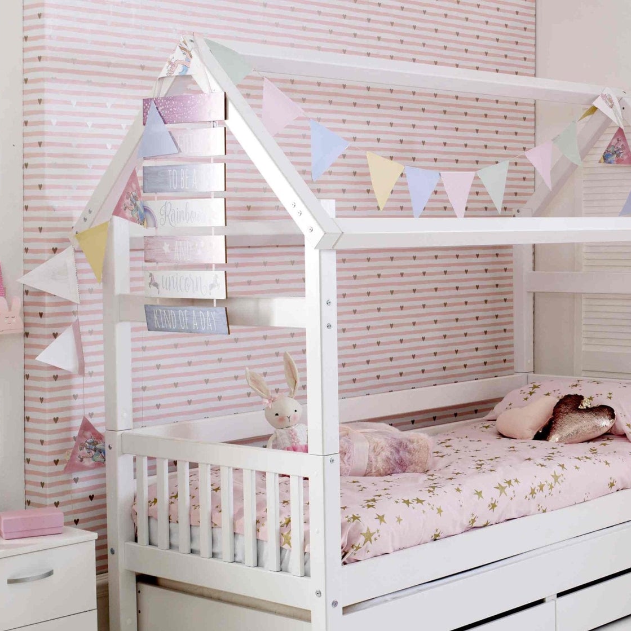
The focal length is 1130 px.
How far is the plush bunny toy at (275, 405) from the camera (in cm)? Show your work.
Edges: (247, 369), (306, 452)
True span ≈ 27.3 cm
Span in the image = √((306 - 247)² + (452 - 369)²) = 102 px
Distance = focal length × true span / span in the image = 1130 × 27.3 / 102 = 302.4 cm
